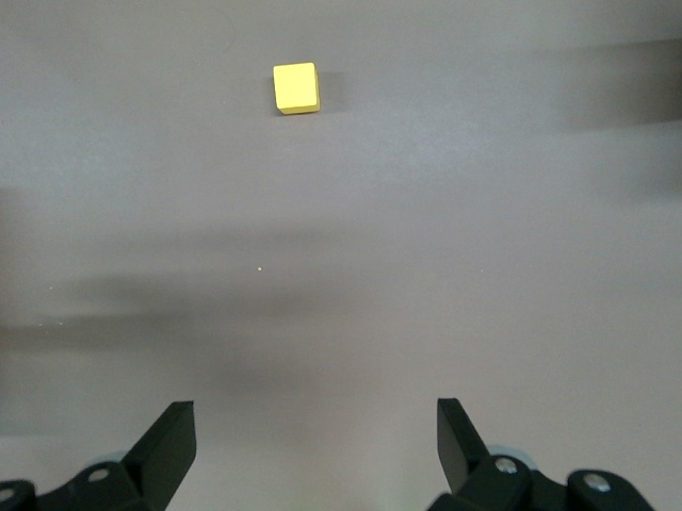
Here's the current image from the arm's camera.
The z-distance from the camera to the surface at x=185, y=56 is 54.1 cm.
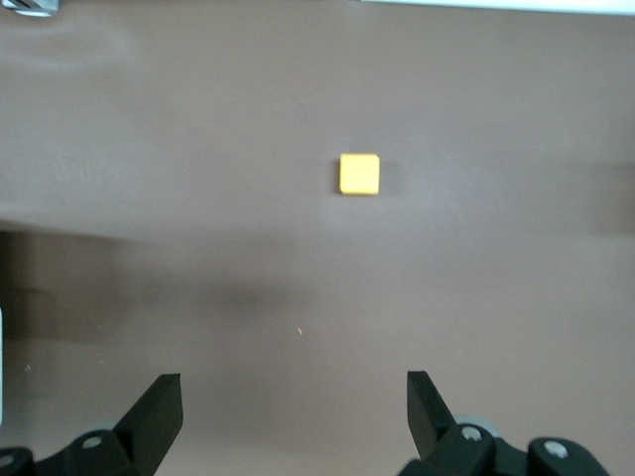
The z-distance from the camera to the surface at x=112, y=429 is 11.4 cm.
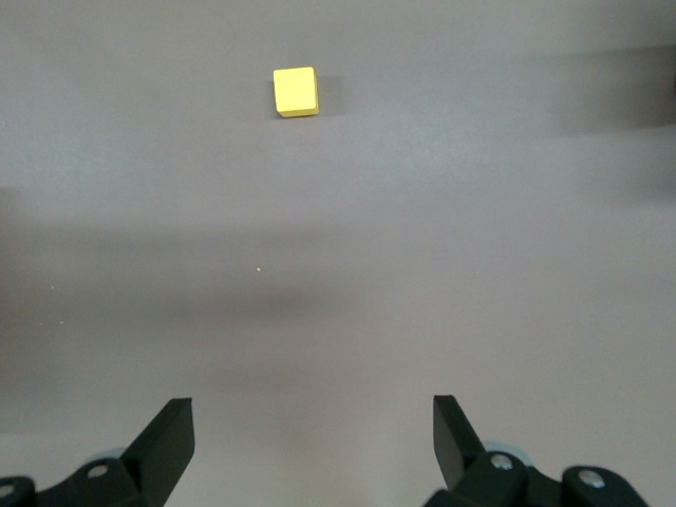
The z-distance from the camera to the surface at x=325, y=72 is 54.3 cm.
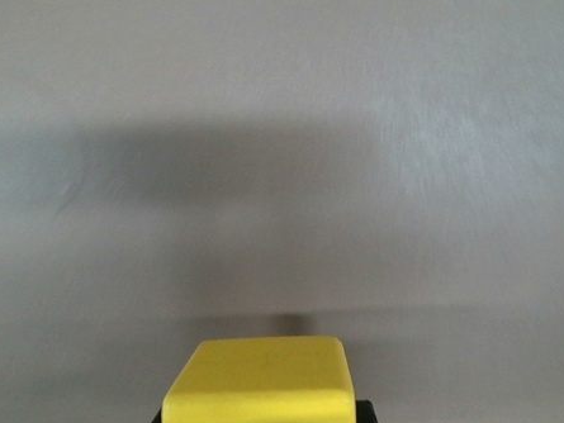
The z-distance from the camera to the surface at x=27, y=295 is 21.0 cm.
